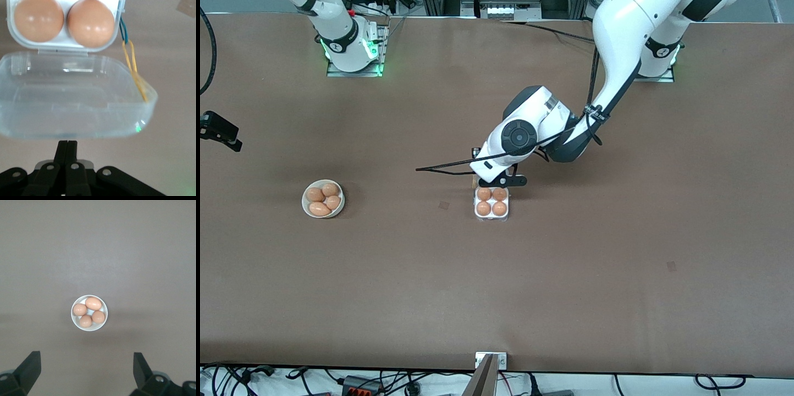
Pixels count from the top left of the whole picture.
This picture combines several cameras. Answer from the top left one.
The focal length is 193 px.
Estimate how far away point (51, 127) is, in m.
0.122
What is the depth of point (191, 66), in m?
0.260
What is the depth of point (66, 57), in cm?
18.4
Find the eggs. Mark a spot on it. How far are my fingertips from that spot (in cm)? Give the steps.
Where the fingertips would meet: pixel (68, 151), depth ≈ 16.4 cm
Eggs: pixel (39, 16), depth ≈ 15.2 cm
Forward = object depth − fingertip depth = 15.2 − 16.4 = -1.2 cm
Right of the fingertips ≈ -2.2 cm
Down from the fingertips ≈ -11.2 cm
Straight-line distance = √(forward² + right² + down²) = √((-1.2)² + (-2.2)² + (-11.2)²) = 11.5 cm
